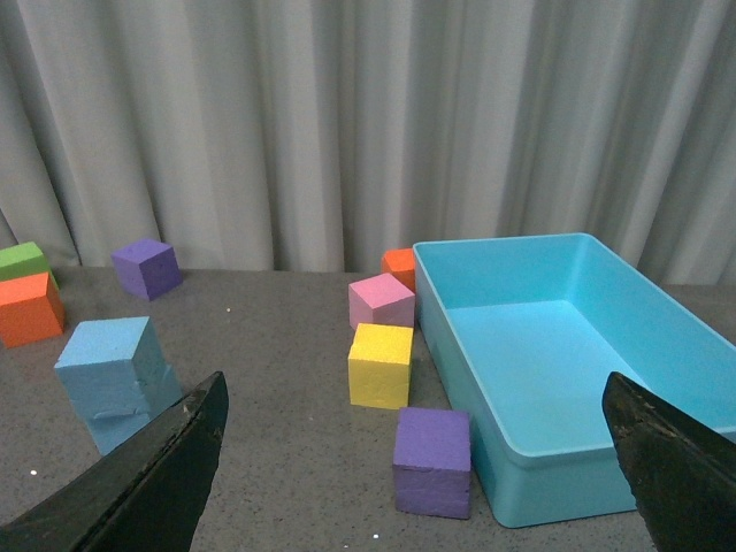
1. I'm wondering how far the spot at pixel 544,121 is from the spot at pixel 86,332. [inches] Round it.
My estimate is 24 inches.
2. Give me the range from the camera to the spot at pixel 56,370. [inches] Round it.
I'd estimate 14 inches.
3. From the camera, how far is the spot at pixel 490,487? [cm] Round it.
The camera is 36 centimeters from the spot at pixel 490,487.
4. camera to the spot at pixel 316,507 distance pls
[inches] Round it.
The depth is 15 inches.
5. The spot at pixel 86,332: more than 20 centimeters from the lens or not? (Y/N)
Y.
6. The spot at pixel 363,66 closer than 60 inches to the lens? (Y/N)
Y.
